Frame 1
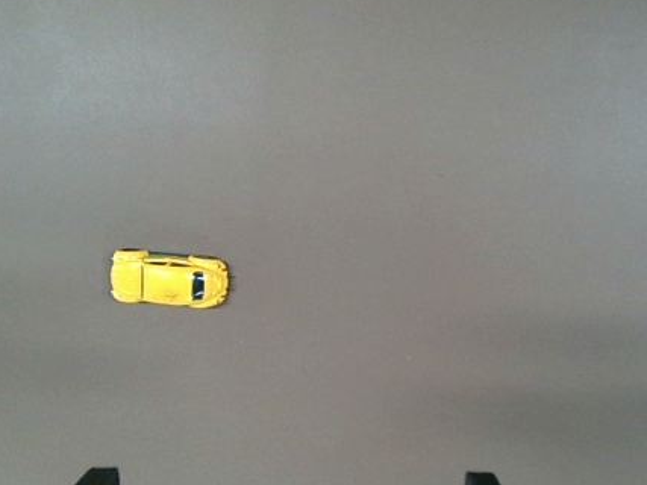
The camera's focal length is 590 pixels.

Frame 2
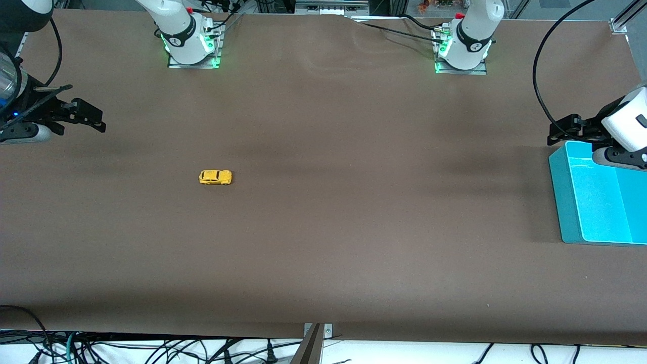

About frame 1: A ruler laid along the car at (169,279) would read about 10.6 cm.
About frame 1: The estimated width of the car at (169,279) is 4.4 cm.
